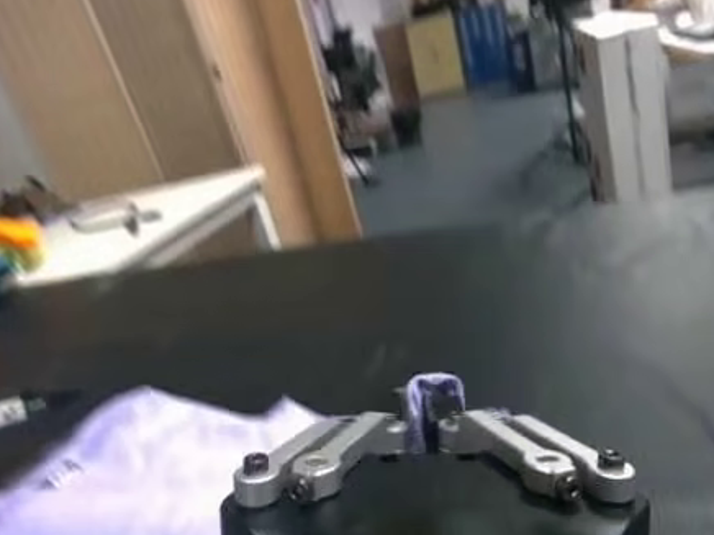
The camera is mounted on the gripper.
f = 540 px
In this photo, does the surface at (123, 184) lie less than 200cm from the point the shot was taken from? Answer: No
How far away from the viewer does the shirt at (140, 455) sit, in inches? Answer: 12.0
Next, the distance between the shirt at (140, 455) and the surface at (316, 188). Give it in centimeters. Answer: 216.4
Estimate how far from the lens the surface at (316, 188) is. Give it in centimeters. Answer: 242.0
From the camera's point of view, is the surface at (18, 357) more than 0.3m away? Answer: Yes
